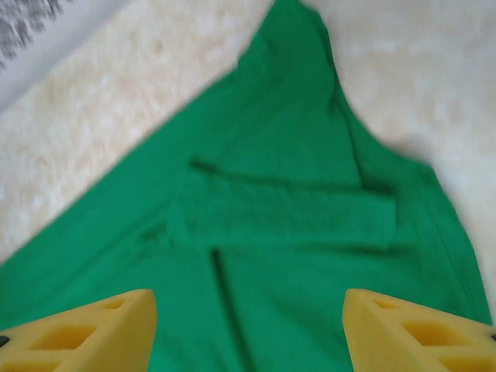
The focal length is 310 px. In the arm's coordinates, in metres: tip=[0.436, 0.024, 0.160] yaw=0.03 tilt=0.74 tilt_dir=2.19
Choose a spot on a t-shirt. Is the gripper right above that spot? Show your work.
T-shirt: pixel (287, 248)
Where the gripper would land: (338, 262)
Error right in the picture ≈ -0.038 m
Error up in the picture ≈ 0.010 m
Picture right, in the arm's axes = (cos(yaw), sin(yaw)) = (cos(0.03), sin(0.03)) = (1.000, 0.030)
Picture up, in the arm's axes = (-sin(yaw), cos(yaw)) = (-0.030, 1.000)
Move = error right × picture right + error up × picture up = -0.038 × (1.000, 0.030) + 0.010 × (-0.030, 1.000) = (-0.038, 0.009) m
Target = tip + move = (0.436, 0.024) + (-0.038, 0.009) = (0.398, 0.033) m
Distance to move = √((-0.038)² + 0.009²) = 0.039 m
Lined up (within 0.02 m)? 0.039 ≥ 0.02, so no
